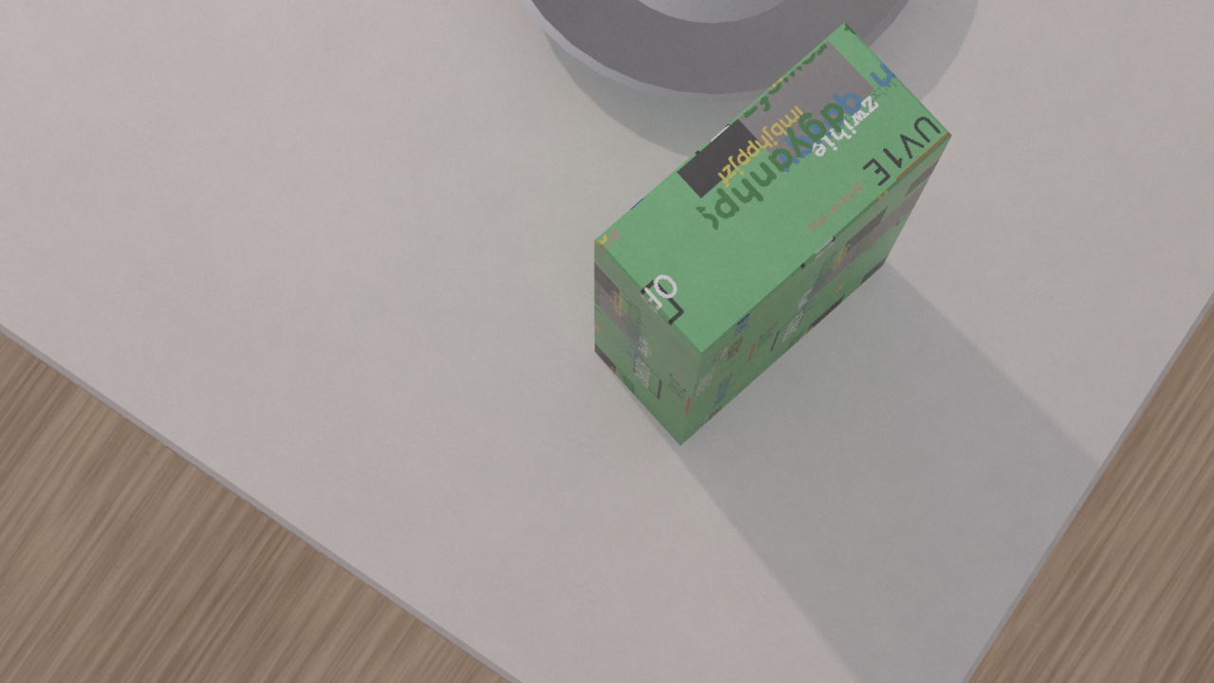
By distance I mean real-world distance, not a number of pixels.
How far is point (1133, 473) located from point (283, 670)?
1.616 feet

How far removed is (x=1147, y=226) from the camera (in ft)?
2.66

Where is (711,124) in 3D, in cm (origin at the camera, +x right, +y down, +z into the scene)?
(3.4, -7.1, 81.7)

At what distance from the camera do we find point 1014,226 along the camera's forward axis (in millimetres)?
811

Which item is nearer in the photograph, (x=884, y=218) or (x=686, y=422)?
(x=884, y=218)

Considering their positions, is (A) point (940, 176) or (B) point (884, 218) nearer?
(B) point (884, 218)

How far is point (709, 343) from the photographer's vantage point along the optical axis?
639 mm

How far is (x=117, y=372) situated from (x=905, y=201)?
10.54 inches

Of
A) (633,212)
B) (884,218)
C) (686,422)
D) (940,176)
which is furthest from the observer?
(940,176)

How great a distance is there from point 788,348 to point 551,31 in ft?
0.42

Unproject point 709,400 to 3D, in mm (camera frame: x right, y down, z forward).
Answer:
(31, 18, 748)

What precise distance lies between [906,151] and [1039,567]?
198 millimetres

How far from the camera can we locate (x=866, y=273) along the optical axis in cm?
78.8

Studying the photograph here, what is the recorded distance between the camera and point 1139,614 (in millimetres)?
1395

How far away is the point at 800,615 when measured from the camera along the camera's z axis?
2.585ft

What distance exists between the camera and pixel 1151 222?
2.663 ft

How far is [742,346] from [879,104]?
82mm

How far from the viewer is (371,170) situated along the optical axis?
0.81 metres

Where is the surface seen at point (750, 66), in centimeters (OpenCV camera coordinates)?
(4.7, -8.9, 80.4)

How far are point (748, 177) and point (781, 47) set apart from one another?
0.17 meters

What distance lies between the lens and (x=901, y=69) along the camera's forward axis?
821 millimetres

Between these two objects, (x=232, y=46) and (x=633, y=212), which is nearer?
(x=633, y=212)

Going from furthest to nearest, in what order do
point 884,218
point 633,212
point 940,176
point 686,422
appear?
point 940,176
point 686,422
point 884,218
point 633,212
